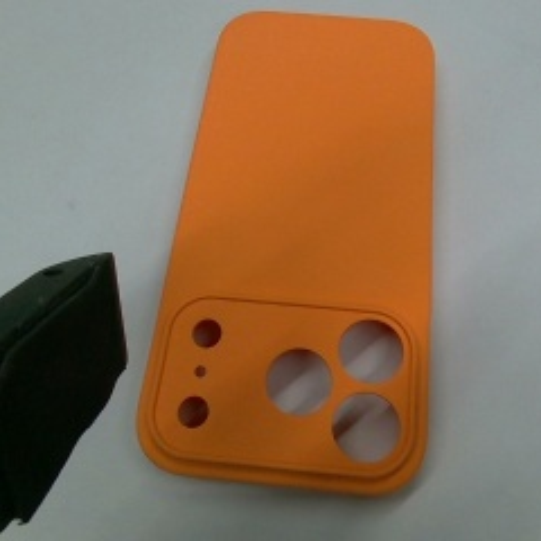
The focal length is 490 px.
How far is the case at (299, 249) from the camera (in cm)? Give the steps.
Physical size ≈ 7.5 cm
Edges: (176, 236), (431, 264)
Size in the image = sqrt((431 - 176)^2 + (264 - 236)^2) = 257 px
Depth = focal length * physical size / size in the image = 490 * 7.5 / 257 = 14.3 cm
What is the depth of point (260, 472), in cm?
12.1
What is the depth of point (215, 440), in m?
0.122
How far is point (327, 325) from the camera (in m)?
0.133
